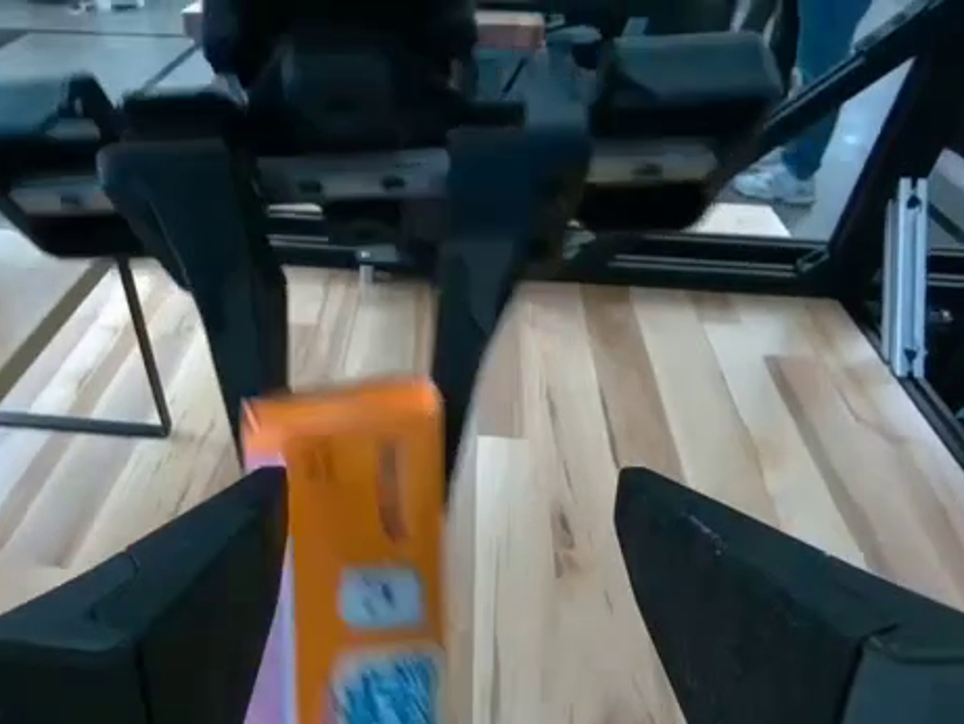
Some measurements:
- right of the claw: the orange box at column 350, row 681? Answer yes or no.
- no
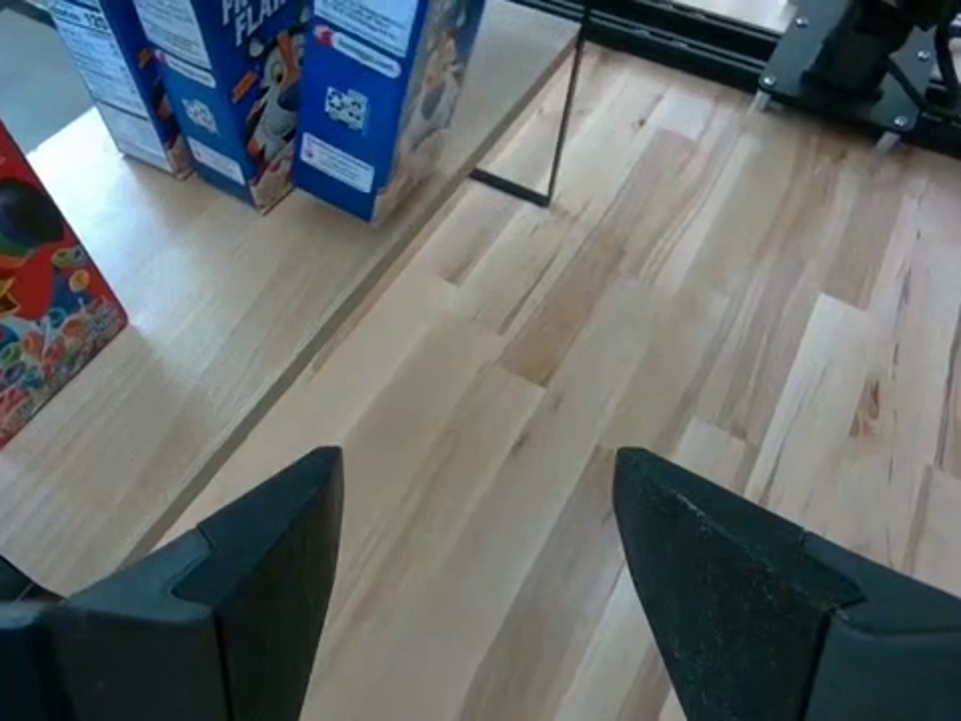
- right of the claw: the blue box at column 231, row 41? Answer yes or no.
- no
